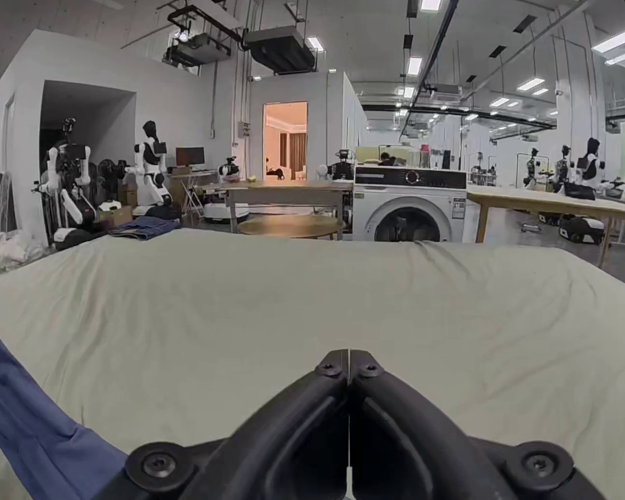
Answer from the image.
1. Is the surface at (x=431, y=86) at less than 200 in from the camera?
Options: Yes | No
No
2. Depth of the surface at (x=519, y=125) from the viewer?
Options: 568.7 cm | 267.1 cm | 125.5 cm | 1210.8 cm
568.7 cm
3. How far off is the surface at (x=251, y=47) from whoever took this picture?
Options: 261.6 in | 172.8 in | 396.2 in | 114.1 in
172.8 in
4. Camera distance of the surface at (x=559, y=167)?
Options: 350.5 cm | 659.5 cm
350.5 cm
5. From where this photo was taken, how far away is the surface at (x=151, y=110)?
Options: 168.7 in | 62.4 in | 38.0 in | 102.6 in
168.7 in
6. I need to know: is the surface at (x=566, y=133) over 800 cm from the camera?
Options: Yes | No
No
